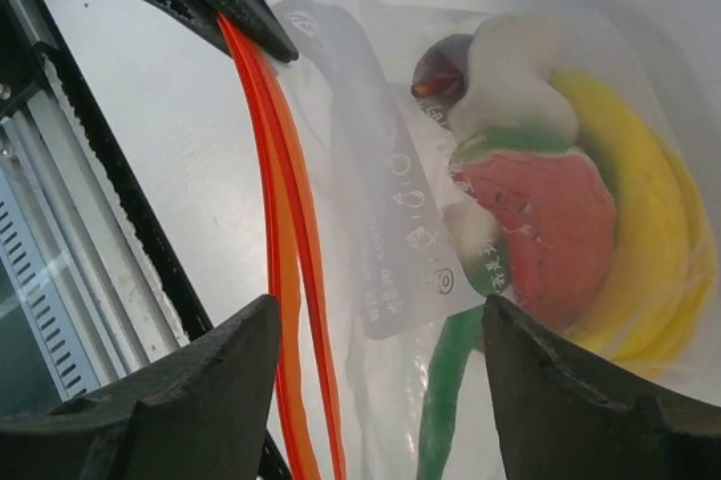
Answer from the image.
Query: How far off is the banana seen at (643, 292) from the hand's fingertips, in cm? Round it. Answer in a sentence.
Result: The banana seen at (643, 292) is located 16 centimeters from the end effector's fingertips.
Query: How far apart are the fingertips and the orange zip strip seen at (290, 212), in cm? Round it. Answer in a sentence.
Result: The orange zip strip seen at (290, 212) is located 4 centimeters from the end effector's fingertips.
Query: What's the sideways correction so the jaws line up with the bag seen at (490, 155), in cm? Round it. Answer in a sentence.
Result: With respect to the gripper tips, the lateral displacement of the bag is 5 centimeters right.
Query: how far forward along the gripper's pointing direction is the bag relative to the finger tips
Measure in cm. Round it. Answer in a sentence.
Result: The forward distance from the fingertips along the tool axis to the bag is 10 centimeters.
